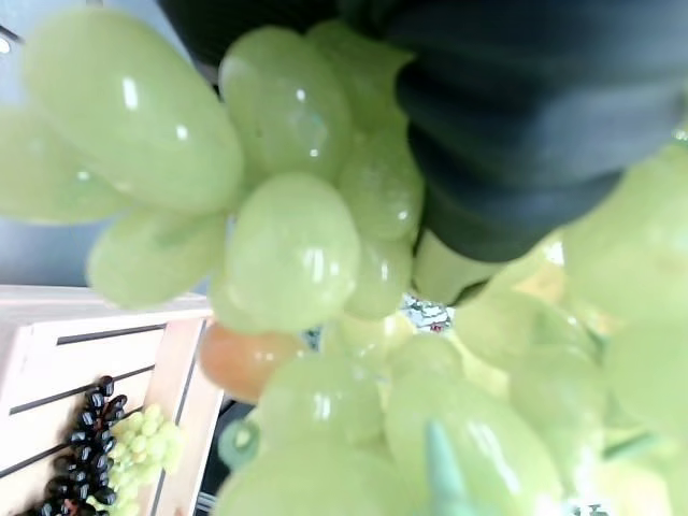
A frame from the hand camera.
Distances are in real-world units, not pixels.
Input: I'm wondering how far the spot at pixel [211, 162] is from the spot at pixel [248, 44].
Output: 27 mm
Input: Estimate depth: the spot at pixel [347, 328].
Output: 104 mm
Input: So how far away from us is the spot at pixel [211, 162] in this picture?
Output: 67 mm
